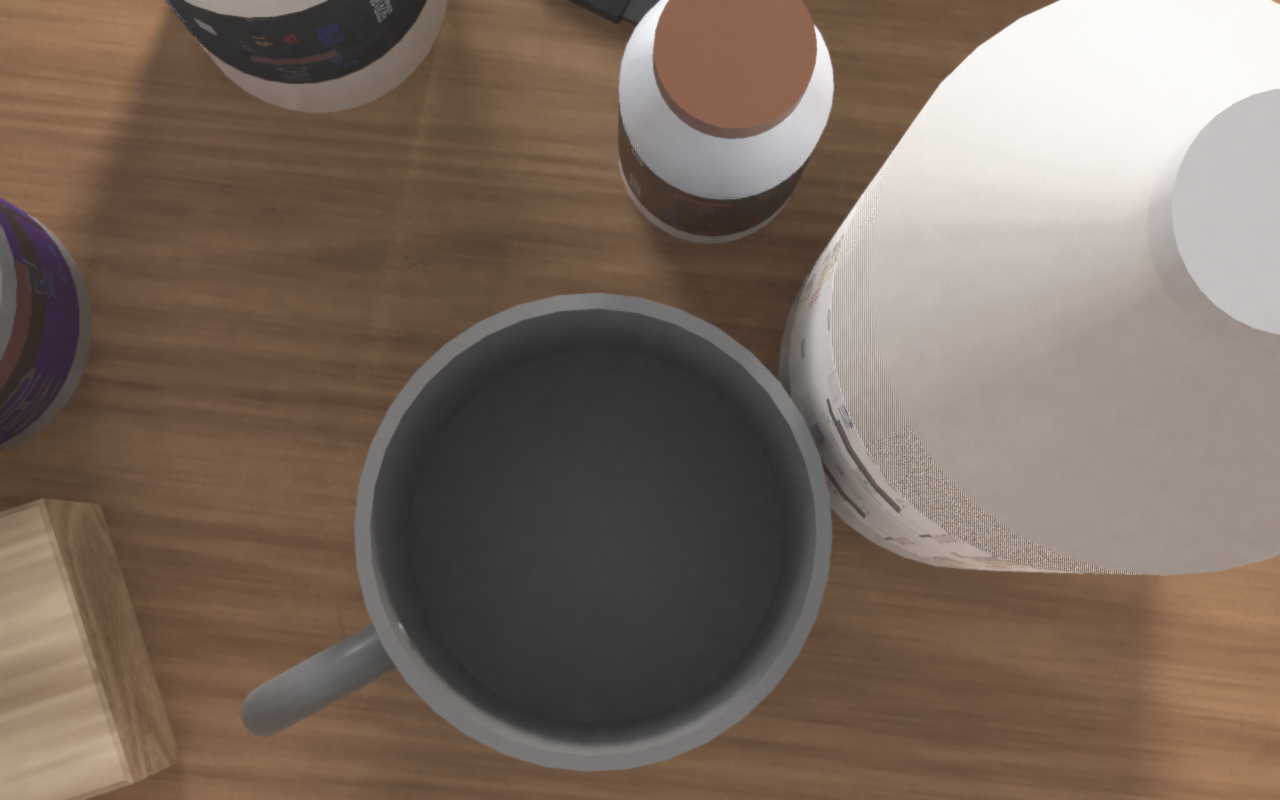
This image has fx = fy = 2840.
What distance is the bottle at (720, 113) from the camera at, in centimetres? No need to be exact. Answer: 52 cm
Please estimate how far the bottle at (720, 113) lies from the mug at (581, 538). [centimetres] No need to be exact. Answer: 15 cm
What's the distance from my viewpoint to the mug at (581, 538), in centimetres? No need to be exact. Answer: 64 cm
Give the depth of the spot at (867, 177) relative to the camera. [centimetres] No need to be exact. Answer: 65 cm
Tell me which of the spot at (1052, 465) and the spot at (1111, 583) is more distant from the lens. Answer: the spot at (1111, 583)
